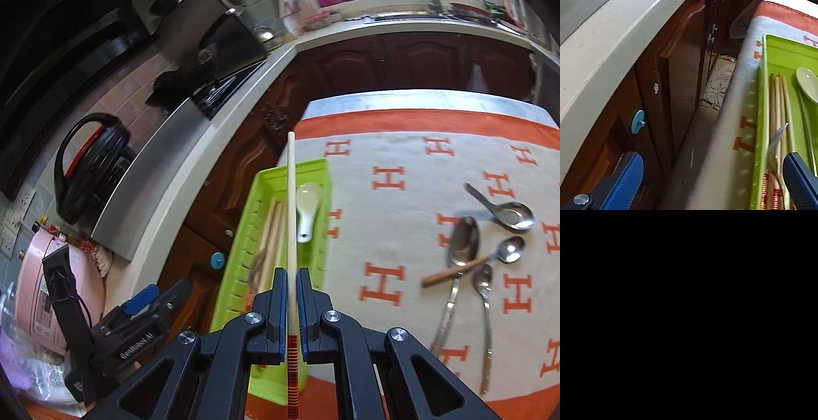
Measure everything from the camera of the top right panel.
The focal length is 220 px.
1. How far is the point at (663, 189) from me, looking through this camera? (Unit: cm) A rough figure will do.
67cm, roughly.
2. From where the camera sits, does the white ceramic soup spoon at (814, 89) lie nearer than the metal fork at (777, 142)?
no
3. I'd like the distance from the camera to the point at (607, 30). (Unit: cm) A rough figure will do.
18cm.
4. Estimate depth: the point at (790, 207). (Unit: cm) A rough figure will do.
Estimated at 18cm.
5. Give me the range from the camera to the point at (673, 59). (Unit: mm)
About 402mm from the camera.
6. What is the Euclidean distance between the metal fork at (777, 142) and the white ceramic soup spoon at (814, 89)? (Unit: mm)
approx 102mm
